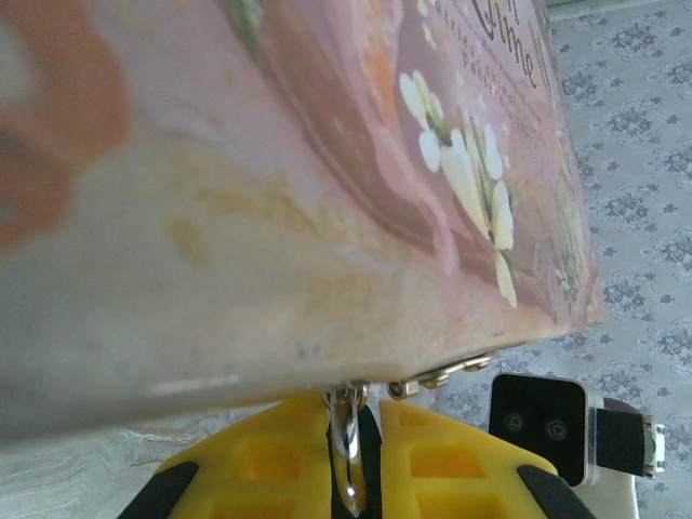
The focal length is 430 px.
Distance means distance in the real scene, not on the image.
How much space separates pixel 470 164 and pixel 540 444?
0.147 meters

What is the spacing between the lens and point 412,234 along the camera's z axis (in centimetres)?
6.4

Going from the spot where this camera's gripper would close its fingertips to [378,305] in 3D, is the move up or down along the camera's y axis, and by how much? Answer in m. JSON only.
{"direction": "up", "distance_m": 0.029}

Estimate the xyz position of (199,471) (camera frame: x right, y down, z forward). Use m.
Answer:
(-0.022, 0.031, 0.061)

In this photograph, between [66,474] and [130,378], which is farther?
[66,474]

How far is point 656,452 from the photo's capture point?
0.555ft

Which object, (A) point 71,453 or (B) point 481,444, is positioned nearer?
(B) point 481,444

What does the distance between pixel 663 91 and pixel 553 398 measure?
0.568 meters

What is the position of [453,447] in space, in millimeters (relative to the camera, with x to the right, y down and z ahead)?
(17, 31, 69)

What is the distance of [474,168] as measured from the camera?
0.083 meters

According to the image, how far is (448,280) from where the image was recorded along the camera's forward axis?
0.069 metres

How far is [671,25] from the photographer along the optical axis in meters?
0.554

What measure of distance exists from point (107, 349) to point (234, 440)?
0.123 ft

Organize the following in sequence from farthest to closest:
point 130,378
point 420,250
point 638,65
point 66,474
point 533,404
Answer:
point 638,65 > point 533,404 > point 66,474 > point 420,250 > point 130,378

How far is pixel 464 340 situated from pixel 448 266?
13mm

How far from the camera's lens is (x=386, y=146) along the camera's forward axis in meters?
0.062

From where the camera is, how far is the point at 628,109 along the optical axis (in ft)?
1.860

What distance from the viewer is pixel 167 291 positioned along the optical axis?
4.2cm

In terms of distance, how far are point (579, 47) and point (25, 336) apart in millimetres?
735

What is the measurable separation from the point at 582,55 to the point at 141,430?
27.38 inches

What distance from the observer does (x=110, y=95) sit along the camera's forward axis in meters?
0.041

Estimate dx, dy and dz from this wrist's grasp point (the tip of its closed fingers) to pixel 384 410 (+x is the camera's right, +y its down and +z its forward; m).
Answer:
(0.005, -0.007, -0.013)

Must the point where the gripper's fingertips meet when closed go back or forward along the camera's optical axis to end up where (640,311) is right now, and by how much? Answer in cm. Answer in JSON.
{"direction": "forward", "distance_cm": 44.9}

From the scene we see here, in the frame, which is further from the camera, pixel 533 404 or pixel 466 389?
pixel 466 389

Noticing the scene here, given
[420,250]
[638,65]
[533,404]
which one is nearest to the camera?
[420,250]

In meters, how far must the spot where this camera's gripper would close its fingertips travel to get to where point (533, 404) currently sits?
0.123

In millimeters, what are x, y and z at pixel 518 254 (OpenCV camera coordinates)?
(37, -1, 93)
